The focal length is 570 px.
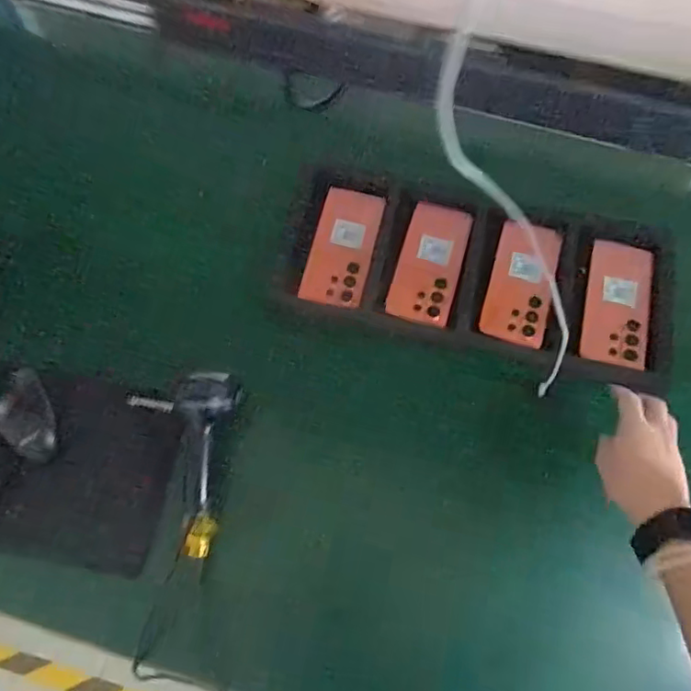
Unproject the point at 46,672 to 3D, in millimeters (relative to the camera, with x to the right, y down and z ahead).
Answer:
(-606, 662, 1158)

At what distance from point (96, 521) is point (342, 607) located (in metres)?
0.306

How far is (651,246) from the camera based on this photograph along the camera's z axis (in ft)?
2.340

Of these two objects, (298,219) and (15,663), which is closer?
(298,219)

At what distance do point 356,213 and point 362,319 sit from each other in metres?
0.143

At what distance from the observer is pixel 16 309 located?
65.3 cm

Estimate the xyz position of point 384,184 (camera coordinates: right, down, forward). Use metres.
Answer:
(0.050, -0.208, 0.738)

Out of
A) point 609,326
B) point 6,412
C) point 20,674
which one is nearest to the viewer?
point 6,412

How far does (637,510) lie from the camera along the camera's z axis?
515 millimetres

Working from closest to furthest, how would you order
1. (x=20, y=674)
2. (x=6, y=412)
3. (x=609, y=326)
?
(x=6, y=412) → (x=609, y=326) → (x=20, y=674)

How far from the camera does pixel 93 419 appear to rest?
646 millimetres

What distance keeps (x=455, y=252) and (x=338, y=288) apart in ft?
0.507

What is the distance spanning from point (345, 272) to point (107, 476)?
1.200 feet

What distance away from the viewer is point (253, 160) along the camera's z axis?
2.280ft

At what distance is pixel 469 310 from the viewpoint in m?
0.686

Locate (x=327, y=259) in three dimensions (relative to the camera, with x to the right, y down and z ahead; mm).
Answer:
(-22, -106, 702)

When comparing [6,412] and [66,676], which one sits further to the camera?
[66,676]

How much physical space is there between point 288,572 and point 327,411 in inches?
8.04

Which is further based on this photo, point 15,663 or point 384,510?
point 15,663

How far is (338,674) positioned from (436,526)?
205 millimetres

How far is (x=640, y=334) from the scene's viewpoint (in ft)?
2.236

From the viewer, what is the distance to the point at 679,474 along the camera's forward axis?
0.511 m

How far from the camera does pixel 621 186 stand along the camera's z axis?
0.703 meters
